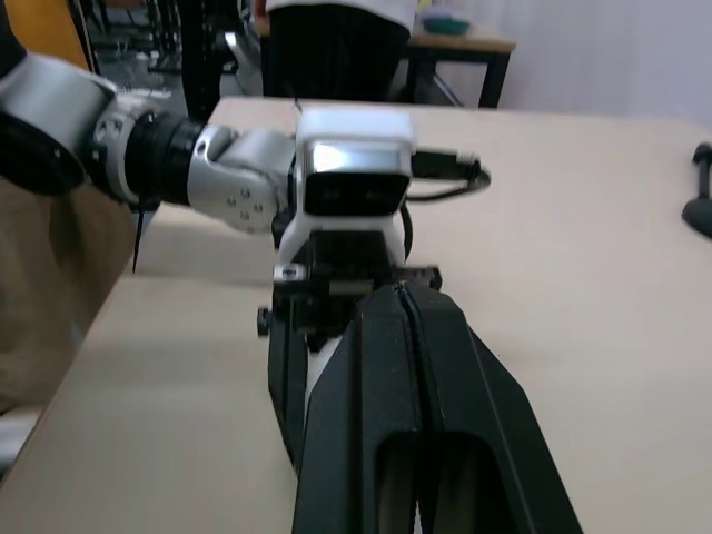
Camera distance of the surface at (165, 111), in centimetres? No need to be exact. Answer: 28 cm.
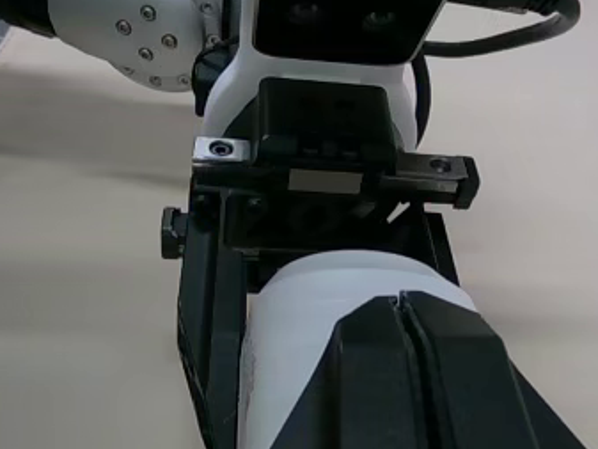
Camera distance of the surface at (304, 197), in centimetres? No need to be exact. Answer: 17 cm.
